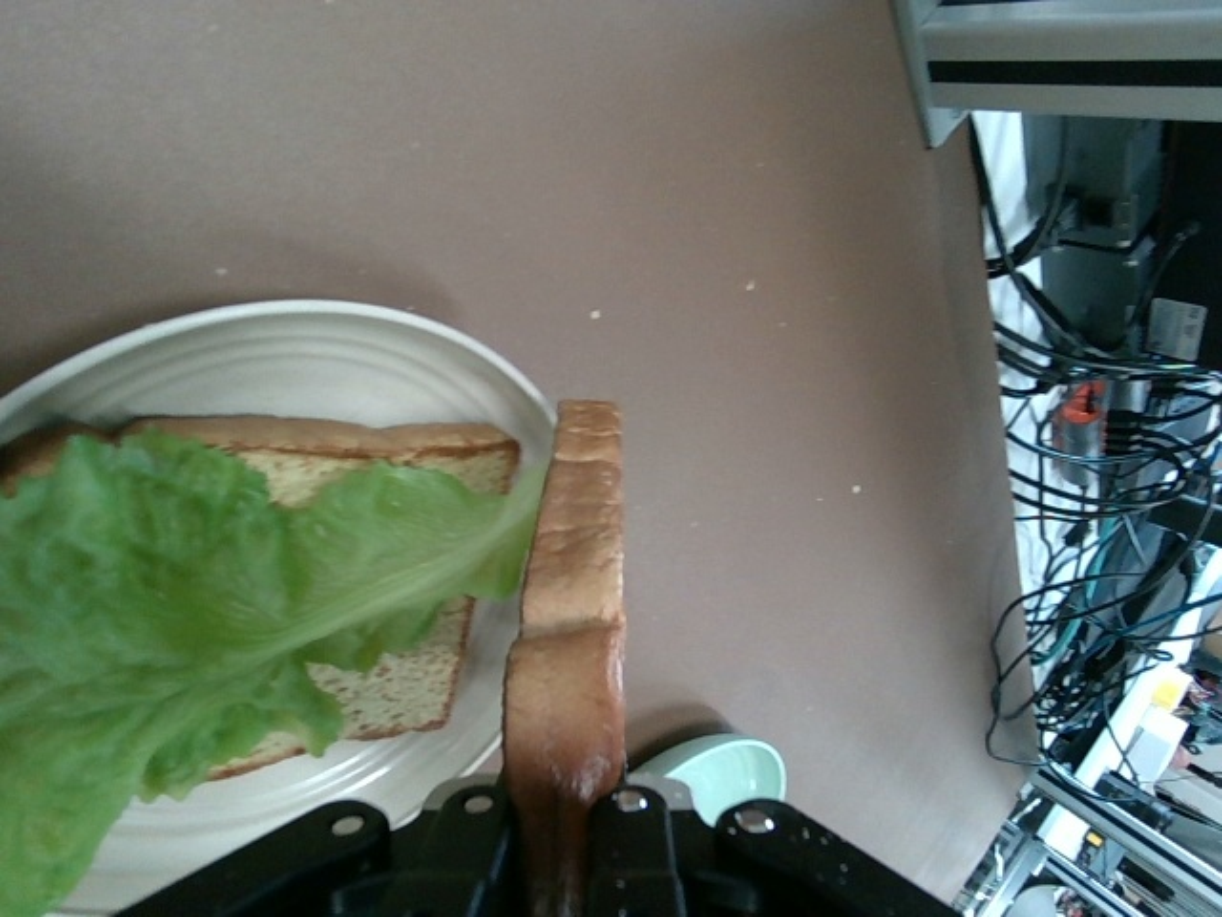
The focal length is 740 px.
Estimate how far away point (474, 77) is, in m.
0.21
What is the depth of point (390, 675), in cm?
25.1
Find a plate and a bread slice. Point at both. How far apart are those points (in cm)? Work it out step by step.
Plate: pixel (302, 358), depth ≈ 19.8 cm
Bread slice: pixel (566, 658), depth ≈ 12.2 cm
Gap in the image plane ≈ 9.8 cm
Depth gap = 19.8 - 12.2 = 7.6 cm
Total distance = √(gap in the image plane² + depth gap²) = √(9.8² + 7.6²) = 12.4 cm
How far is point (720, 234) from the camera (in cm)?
29.4
